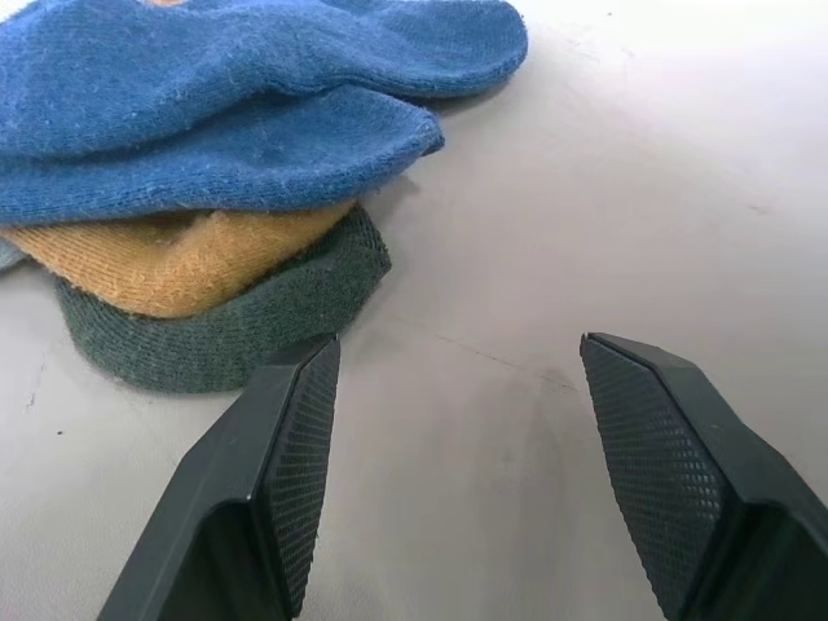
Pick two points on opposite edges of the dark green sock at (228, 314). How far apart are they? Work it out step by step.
Real size: about 6.8 cm
Opposite edges: (80, 350), (382, 277)
Apparent size = sqrt((382 - 80)^2 + (350 - 277)^2) = 311 px
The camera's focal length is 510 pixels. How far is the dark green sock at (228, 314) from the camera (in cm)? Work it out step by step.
Distance = focal length * real size / apparent size = 510 * 6.8 / 311 = 11.2 cm
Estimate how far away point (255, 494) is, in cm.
5.9
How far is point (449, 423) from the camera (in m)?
0.103
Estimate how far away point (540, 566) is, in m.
0.086
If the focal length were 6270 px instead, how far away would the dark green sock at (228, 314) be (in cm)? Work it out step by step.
Distance = focal length * real size / apparent size = 6270 * 6.8 / 311 = 137.1 cm
